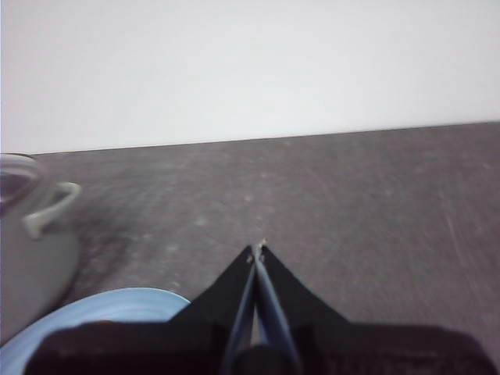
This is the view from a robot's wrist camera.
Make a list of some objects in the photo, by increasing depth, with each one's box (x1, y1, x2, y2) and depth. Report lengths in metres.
gray pot: [0, 155, 81, 344], 0.337 m
light blue plate: [0, 288, 189, 375], 0.356 m

